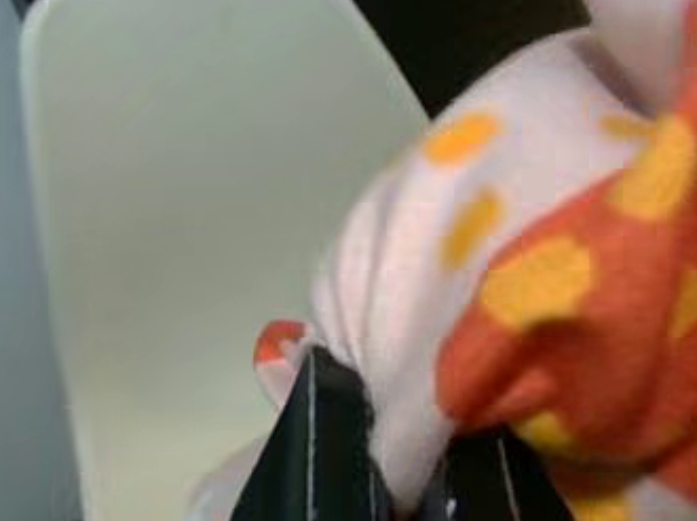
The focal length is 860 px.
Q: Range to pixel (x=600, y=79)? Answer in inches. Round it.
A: roughly 4 inches
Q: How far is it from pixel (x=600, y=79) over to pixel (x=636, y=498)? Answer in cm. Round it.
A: roughly 5 centimeters
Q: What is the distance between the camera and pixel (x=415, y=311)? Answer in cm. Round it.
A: roughly 9 centimeters
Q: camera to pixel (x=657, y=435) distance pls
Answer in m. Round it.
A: roughly 0.08 meters
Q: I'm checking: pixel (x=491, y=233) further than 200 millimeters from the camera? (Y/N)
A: N
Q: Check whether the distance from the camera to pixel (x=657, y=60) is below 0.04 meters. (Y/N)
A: N
